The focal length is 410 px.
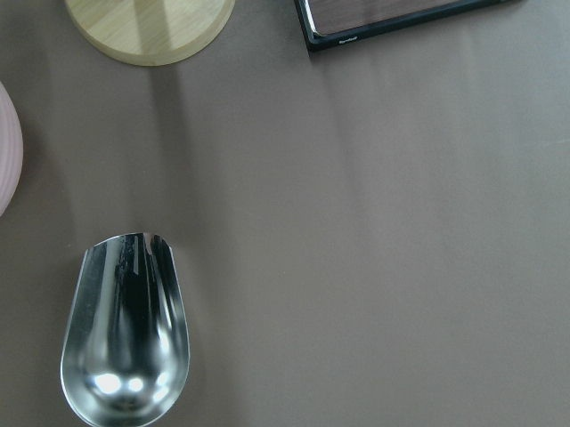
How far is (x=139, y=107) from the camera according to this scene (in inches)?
14.00

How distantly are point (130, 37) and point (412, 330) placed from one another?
0.345 m

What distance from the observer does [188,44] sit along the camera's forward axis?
35.0 centimetres

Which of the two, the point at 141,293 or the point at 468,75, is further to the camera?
the point at 468,75

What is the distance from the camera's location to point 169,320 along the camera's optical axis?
331 mm

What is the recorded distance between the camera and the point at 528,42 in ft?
1.183

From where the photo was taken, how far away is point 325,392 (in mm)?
348

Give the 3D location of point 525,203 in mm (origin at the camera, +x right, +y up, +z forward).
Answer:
(206, 8, 355)

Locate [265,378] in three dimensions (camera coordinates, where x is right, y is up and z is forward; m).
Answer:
(-0.017, -0.141, 0.348)

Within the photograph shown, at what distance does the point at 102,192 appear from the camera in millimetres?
352

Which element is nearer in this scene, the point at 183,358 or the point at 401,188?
the point at 183,358

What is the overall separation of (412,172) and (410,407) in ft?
0.658

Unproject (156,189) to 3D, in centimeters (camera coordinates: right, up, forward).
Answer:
(-11.1, 1.9, 35.3)

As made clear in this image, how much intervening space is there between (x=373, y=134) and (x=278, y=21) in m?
0.129

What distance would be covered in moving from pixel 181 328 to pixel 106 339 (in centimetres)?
5.7

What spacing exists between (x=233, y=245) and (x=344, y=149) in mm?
126

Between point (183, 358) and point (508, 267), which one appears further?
point (508, 267)

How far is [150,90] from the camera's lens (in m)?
0.356

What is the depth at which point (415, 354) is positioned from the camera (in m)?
0.350

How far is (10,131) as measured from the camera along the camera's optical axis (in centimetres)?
30.1

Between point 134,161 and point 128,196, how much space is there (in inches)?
1.19
